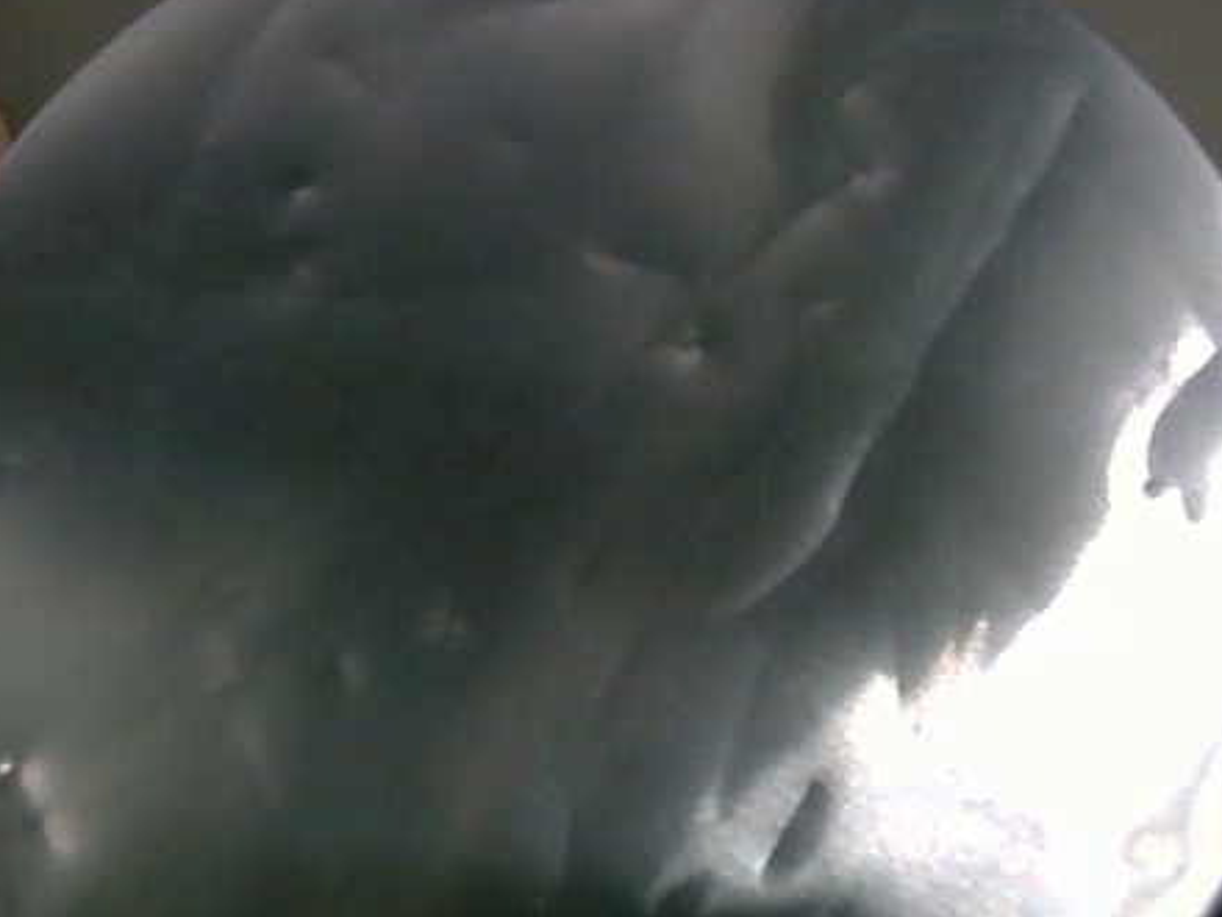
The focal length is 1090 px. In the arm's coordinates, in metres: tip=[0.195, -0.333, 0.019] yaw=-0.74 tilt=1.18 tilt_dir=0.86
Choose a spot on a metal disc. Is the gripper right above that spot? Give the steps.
Metal disc: pixel (601, 584)
Going straight down, the gripper lands at: (620, 750)
Error right in the picture ≈ 0.007 m
Error up in the picture ≈ -0.007 m (measured in the arm's xy plane; from this camera angle, the point appears above the landing spot)
Picture right, in the arm's axes = (cos(yaw), sin(yaw)) = (cos(-0.74), sin(-0.74)) = (0.738, -0.674)
Picture up, in the arm's axes = (-sin(yaw), cos(yaw)) = (0.674, 0.738)
Move = error right × picture right + error up × picture up = 0.007 × (0.738, -0.674) + (-0.007) × (0.674, 0.738) = (0.000, -0.010) m
Goal = tip + move = (0.195, -0.333) + (0.000, -0.010) = (0.195, -0.343) m
Length of the move = √(0.000² + (-0.010)²) = 0.010 m
Lined up (within 0.02 m)? 0.010 < 0.02, so yes
